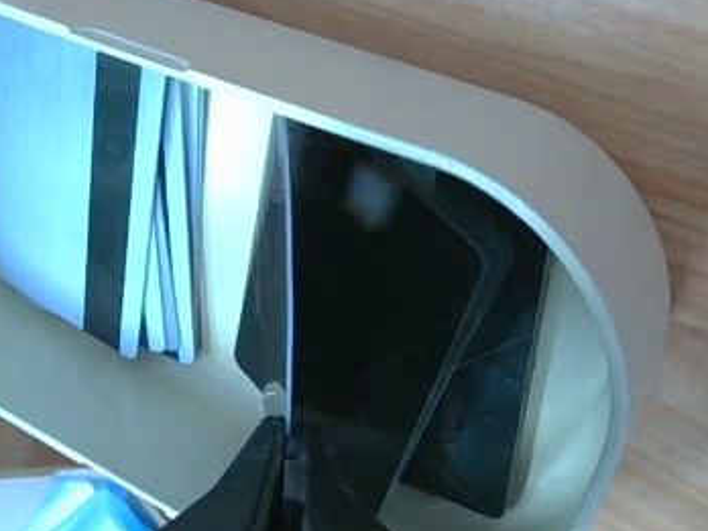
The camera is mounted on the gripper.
| real distance point <591, 448> to point <137, 381> | 11 centimeters |
| point <1, 430> or point <137, 381> in front | point <137, 381> |
| camera depth of point <591, 448> | 17 centimeters |
| Euclidean point <1, 430>–point <261, 448> | 21 centimeters |
| farther from lens, point <70, 523> or point <470, 501> | point <70, 523> |
| foreground pick, point <546, 363> vs point <261, 448> | point <261, 448> |
